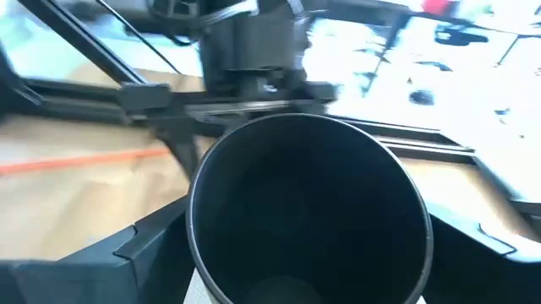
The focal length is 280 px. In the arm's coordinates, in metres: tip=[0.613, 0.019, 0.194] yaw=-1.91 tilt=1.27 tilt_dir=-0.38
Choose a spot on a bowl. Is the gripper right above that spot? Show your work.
Bowl: pixel (308, 210)
Going straight down, the gripper lands at: (279, 272)
Error right in the image ≈ 0.008 m
Error up in the image ≈ 0.010 m
Image right, in the arm's axes = (cos(yaw), sin(yaw)) = (cos(-1.91), sin(-1.91)) = (-0.333, -0.943)
Image up, in the arm's axes = (-sin(yaw), cos(yaw)) = (0.943, -0.333)
Move = error right * image right + error up * image up = 0.008 * (-0.333, -0.943) + 0.010 * (0.943, -0.333) = (0.007, -0.011) m
Target = tip + move = (0.613, 0.019) + (0.007, -0.011) = (0.620, 0.008) m
Distance to move = sqrt(0.007^2 + (-0.011)^2) = 0.013 m
Lined up (within 0.02 m)? 0.013 < 0.02, so yes
